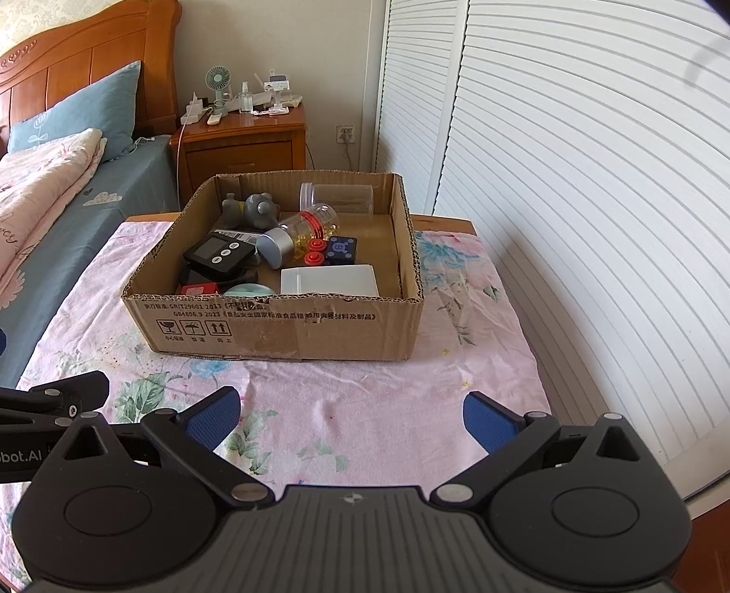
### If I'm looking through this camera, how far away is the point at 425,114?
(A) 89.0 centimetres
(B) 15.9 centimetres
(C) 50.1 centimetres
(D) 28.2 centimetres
A

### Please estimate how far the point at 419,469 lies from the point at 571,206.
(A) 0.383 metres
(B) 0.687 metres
A

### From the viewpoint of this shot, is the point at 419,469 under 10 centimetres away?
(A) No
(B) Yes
A

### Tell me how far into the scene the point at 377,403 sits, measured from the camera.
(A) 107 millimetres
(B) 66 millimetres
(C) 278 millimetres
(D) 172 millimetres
C

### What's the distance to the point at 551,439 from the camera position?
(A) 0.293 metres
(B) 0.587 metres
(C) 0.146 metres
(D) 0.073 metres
D

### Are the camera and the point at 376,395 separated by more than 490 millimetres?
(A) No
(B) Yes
A

